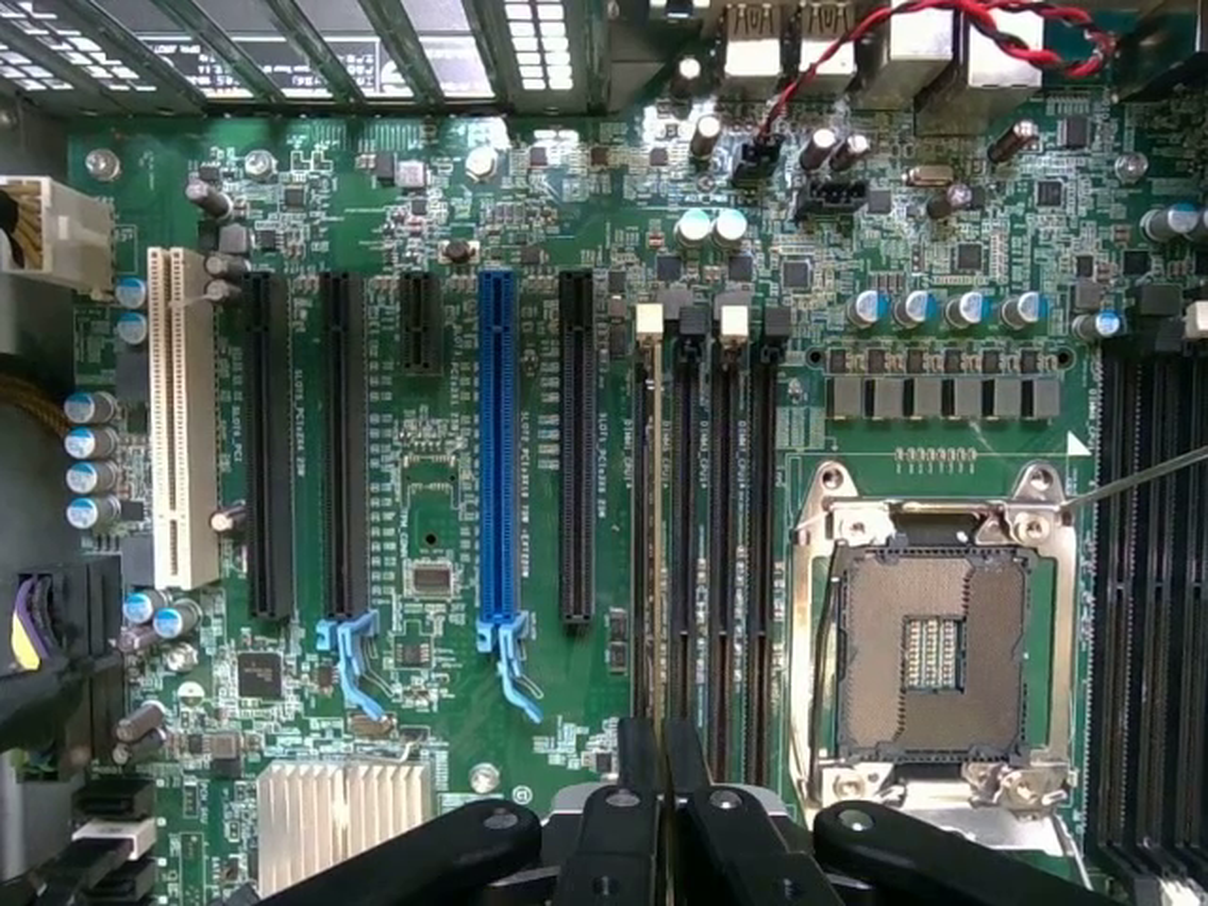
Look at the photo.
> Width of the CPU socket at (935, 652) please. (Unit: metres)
0.078 m.
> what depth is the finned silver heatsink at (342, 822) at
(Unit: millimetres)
198 mm.
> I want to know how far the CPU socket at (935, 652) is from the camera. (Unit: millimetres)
200 mm.
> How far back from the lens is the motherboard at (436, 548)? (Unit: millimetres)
201 mm.
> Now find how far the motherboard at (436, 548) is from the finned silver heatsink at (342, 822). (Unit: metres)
0.078 m.
